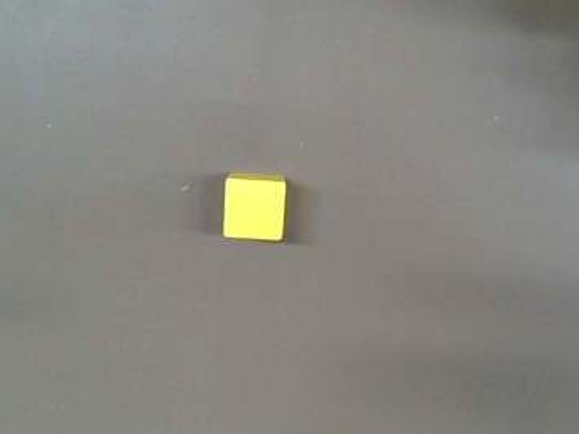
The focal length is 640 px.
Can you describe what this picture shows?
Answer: A small yellow cube sits alone on a plain grey surface, seen from above.
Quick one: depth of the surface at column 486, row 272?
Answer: 22.9 inches
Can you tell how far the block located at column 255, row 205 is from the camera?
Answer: 20.8 inches
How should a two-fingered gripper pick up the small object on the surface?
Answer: Close the fingers on two opposite flat sides and lift it straight up.
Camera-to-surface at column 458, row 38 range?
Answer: 21.6 inches
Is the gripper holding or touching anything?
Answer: No gripper can be seen in the photo, and nothing appears to be held or touched.
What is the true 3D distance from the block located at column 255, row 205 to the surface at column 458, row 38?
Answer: 9.0 inches
